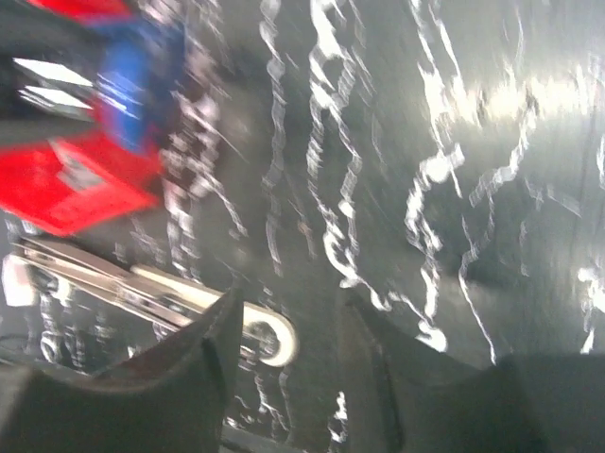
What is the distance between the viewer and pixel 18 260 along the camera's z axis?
0.378 m

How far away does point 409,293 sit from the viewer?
0.236m

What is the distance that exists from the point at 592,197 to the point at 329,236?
0.443 feet

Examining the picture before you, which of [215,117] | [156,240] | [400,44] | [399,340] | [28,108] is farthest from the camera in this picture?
[156,240]

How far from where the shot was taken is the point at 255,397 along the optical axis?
30.2 cm

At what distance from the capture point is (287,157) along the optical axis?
0.260m

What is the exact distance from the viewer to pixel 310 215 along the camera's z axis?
10.16 inches

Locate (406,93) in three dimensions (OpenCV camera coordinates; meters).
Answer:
(0.056, -0.071, 0.220)

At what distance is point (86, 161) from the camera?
249 mm

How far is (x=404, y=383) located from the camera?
0.069 meters

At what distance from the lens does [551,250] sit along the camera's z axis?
0.655 feet

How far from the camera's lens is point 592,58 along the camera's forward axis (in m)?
0.181

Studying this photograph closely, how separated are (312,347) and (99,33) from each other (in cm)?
21.3

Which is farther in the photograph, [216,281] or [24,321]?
[24,321]

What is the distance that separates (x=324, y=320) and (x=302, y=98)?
140 mm

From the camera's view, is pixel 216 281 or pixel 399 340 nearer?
pixel 399 340

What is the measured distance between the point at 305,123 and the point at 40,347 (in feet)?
1.299

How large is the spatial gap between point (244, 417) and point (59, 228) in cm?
21.0

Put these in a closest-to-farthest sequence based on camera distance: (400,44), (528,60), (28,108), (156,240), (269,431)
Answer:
1. (28,108)
2. (528,60)
3. (400,44)
4. (269,431)
5. (156,240)

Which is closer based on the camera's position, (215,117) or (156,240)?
(215,117)

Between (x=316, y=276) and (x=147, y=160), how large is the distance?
0.494 feet

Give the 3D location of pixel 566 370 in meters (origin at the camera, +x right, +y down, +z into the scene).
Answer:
(0.024, 0.013, 0.038)

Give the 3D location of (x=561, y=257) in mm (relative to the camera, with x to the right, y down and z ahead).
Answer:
(125, 15, 198)
